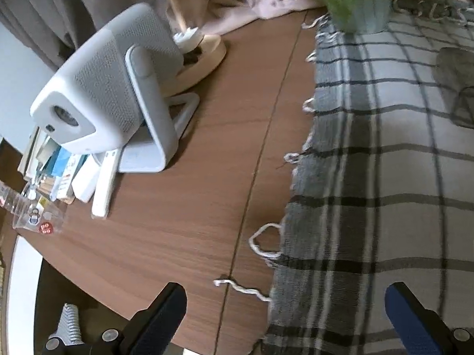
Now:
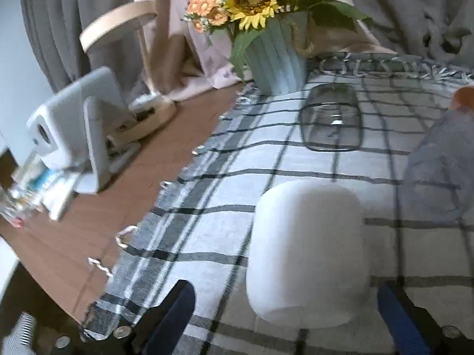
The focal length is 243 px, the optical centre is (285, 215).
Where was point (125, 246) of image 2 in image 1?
[274, 257]
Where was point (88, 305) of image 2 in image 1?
[247, 343]
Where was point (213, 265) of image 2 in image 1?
[423, 272]
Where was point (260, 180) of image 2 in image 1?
[426, 161]
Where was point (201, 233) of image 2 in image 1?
[394, 233]
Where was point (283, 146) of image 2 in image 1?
[427, 115]
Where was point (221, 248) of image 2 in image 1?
[425, 250]
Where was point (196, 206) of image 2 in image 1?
[367, 195]
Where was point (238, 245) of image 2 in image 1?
[438, 245]
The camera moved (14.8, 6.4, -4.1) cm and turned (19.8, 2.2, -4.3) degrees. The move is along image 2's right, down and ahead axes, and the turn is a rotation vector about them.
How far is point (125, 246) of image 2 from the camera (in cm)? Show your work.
In image 1: (274, 257)
Lens distortion: too large to triangulate
Depth: about 21.4 cm
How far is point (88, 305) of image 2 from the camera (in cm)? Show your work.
In image 1: (247, 343)
Lens distortion: too large to triangulate
Depth: about 17.0 cm
